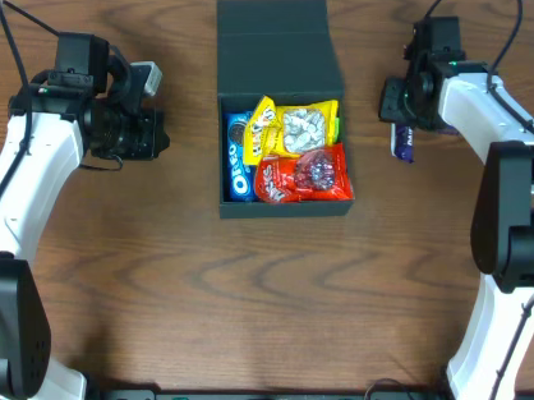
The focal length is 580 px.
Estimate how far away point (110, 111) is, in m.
0.70
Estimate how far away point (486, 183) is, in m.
0.55
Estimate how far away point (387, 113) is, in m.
0.89
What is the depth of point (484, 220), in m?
0.55
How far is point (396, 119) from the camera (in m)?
0.89
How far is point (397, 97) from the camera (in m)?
0.89
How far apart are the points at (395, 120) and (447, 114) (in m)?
0.20
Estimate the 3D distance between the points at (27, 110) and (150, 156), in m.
0.19
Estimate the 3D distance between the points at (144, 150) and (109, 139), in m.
0.05
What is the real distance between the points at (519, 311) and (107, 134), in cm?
48.5
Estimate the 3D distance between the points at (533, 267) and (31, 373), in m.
0.45
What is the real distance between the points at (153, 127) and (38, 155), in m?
0.22
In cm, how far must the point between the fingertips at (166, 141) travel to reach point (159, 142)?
1.6
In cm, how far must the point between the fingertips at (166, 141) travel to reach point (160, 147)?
3.1
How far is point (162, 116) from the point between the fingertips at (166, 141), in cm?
9.4
